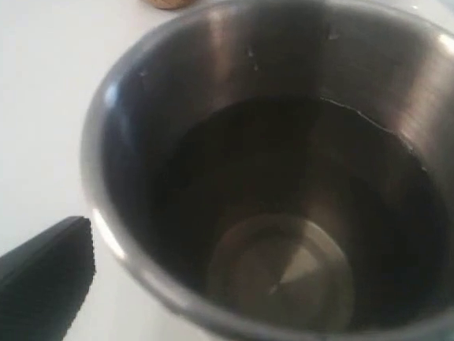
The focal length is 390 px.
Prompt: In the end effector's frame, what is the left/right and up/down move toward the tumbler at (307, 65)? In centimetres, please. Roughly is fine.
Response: right: 2, up: 5

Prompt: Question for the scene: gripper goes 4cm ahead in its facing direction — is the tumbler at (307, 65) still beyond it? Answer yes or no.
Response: No

